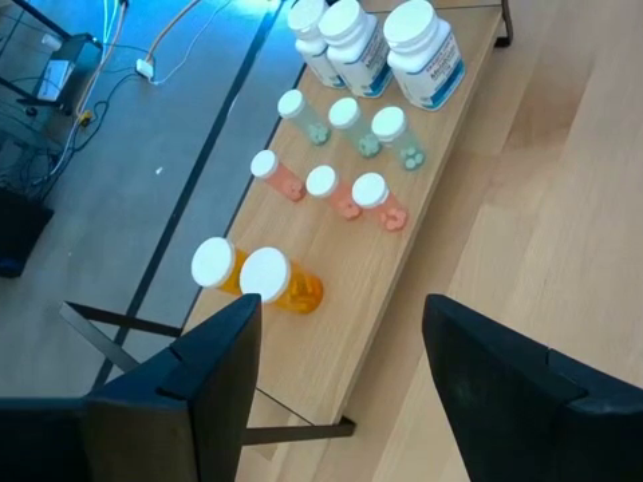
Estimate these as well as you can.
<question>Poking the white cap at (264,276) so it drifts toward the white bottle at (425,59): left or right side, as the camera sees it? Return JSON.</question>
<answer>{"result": "left"}</answer>
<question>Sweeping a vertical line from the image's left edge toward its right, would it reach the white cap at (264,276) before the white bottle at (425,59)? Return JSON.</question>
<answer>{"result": "yes"}</answer>
